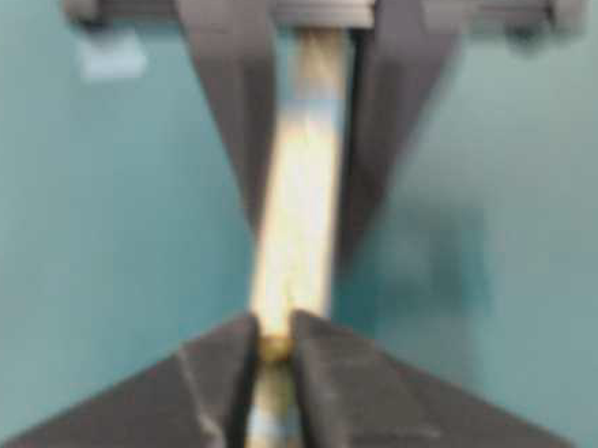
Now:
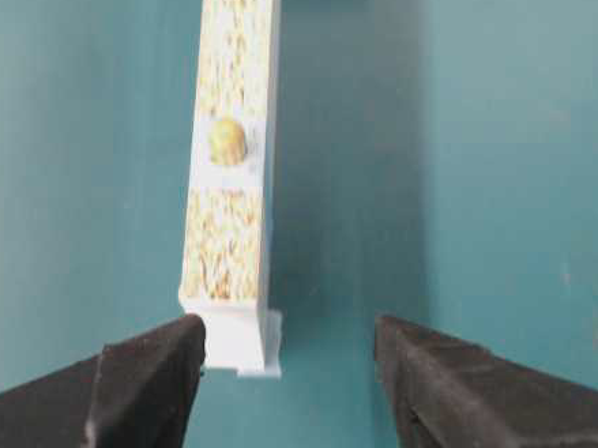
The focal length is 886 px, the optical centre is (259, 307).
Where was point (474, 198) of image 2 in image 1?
[563, 397]
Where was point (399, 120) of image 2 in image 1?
[475, 318]
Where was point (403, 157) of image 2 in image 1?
[481, 354]
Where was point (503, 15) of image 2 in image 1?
[582, 222]
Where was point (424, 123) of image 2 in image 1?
[502, 321]
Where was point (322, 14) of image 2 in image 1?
[391, 220]
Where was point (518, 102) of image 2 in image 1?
out of view
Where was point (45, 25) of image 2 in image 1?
[115, 230]
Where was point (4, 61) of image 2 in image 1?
[71, 262]
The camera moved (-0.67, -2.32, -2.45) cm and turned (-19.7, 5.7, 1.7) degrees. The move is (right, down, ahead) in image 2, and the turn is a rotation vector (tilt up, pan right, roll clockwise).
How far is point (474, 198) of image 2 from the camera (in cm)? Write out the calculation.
Match in image 1: (563, 397)
Lens distortion: small
Without the rotation = (563, 397) rotated by (19.7, -5.7, -1.7) degrees = (471, 81)
Disparity in y = 81 − 198 = -117 px
Pixels from centre = 81 − 307 = -226 px
Depth = (focal length × move down − pixels from centre × move ahead) ÷ disparity = (886 × (-2.32) − (-226) × (-2.45)) ÷ (-117) = (-2055.52 − 553.7) ÷ (-117) = -2609.22 ÷ (-117) = 22.3 cm
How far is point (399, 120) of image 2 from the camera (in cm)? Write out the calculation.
Match in image 1: (475, 318)
Lens distortion: small
Without the rotation = (475, 318) rotated by (19.7, -5.7, -1.7) degrees = (388, -1)
Disparity in y = -1 − 120 = -121 px
Pixels from centre = -1 − 307 = -308 px
Depth = (focal length × move down − pixels from centre × move ahead) ÷ disparity = (886 × (-2.32) − (-308) × (-2.45)) ÷ (-121) = (-2055.52 − 754.6) ÷ (-121) = -2810.12 ÷ (-121) = 23.2 cm
